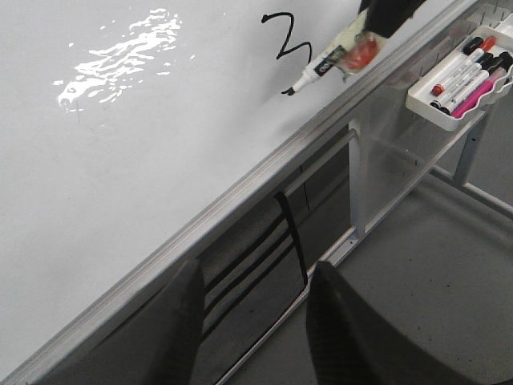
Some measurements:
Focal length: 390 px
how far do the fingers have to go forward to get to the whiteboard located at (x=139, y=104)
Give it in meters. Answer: 0.215
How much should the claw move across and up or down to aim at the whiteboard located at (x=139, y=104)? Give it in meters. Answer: 0.089 left, 0.015 up
